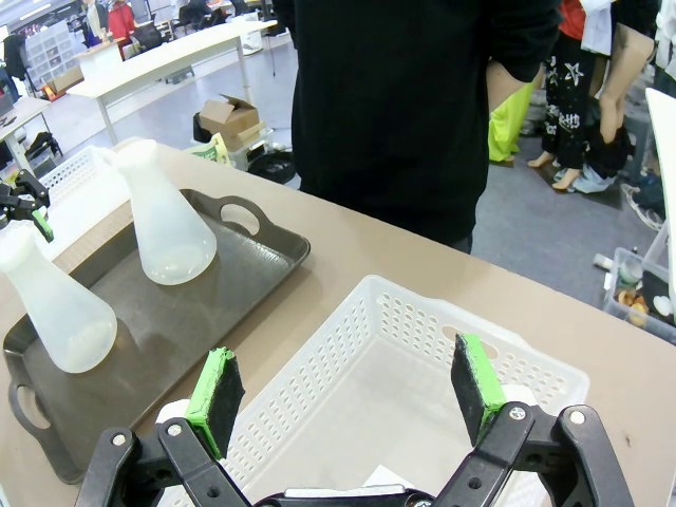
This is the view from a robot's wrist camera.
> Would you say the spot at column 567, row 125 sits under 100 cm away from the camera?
No
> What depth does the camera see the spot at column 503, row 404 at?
Close to 9.2 cm.
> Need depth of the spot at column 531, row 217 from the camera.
174.9 cm or so.
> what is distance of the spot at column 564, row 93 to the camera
The depth is 157.2 cm.
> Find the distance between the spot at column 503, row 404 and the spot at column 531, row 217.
Somewhere around 191.3 cm.
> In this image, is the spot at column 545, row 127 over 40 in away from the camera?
Yes
